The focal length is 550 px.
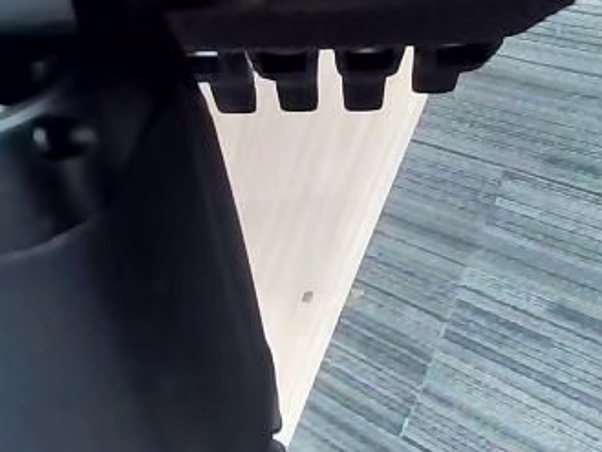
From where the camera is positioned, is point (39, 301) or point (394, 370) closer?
point (39, 301)

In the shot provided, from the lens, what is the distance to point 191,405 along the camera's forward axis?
0.216ft

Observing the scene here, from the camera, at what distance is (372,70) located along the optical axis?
0.104 metres

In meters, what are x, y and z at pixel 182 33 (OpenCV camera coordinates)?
(-0.015, -0.024, 0.066)

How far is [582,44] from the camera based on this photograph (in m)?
0.571

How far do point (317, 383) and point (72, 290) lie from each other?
639 mm

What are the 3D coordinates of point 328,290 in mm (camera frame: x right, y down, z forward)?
(31, 72, 622)

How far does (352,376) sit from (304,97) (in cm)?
55.6

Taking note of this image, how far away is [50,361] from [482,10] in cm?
6.2

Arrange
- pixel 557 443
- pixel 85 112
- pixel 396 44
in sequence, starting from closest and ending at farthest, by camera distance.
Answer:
pixel 85 112 → pixel 396 44 → pixel 557 443

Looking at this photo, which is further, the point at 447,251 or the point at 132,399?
the point at 447,251

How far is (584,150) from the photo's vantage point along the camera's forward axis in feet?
1.843

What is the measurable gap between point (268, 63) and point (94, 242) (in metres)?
0.056

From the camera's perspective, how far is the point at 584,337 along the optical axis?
548 millimetres

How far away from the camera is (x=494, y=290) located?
58.9 centimetres

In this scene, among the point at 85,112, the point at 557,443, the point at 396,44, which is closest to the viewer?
the point at 85,112

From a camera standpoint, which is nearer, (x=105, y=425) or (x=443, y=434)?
(x=105, y=425)

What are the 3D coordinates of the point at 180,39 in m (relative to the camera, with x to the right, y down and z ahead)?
(-0.015, -0.023, 0.067)

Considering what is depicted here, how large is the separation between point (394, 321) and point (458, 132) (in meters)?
0.226

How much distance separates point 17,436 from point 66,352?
1.2 cm

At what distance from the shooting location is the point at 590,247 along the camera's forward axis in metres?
0.553

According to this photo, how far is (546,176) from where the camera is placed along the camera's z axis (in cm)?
57.6

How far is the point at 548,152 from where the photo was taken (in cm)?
57.7
